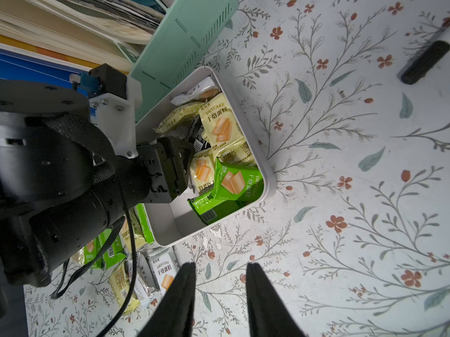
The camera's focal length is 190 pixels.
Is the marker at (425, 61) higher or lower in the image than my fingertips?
In the image, the marker at (425, 61) appears higher than the fingertips.
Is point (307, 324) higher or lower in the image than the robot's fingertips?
In the image, point (307, 324) appears lower than the robot's fingertips.
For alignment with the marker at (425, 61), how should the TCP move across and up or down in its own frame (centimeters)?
The sideways and vertical offset from the gripper's axis to the marker at (425, 61) is 20.3 cm right and 9.0 cm up.
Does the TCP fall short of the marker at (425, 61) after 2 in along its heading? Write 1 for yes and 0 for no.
1
